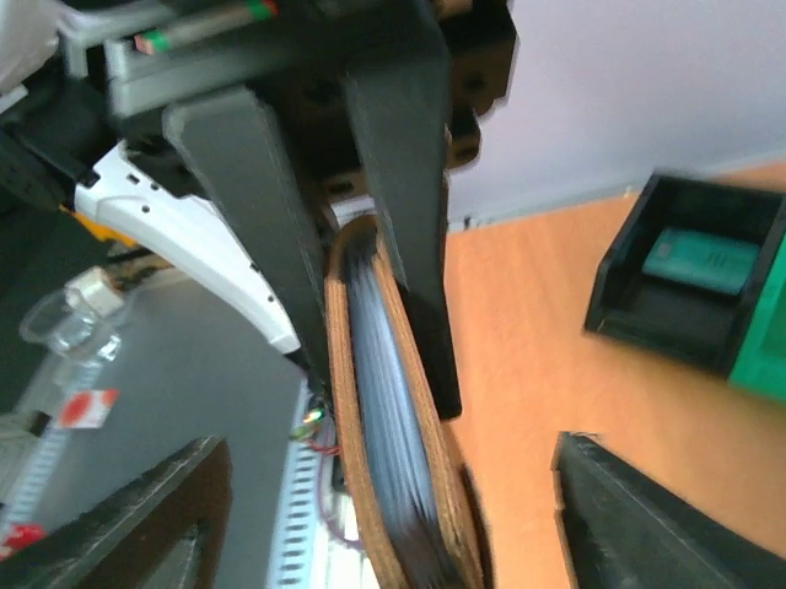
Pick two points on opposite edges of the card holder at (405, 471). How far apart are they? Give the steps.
Physical span ≈ 1.6 cm
Edges: (337, 426), (432, 400)
Span in the image = √((432 − 337)² + (426 − 400)²) = 98 px
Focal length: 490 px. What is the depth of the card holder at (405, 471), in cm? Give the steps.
Distance from the camera = focal length × physical span / span in the image = 490 × 1.6 / 98 = 8.0 cm
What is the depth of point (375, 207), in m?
0.097
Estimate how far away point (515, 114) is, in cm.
60.4
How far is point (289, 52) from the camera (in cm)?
9.6
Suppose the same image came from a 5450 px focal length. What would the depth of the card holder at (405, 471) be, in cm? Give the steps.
Distance from the camera = focal length × physical span / span in the image = 5450 × 1.6 / 98 = 89.0 cm
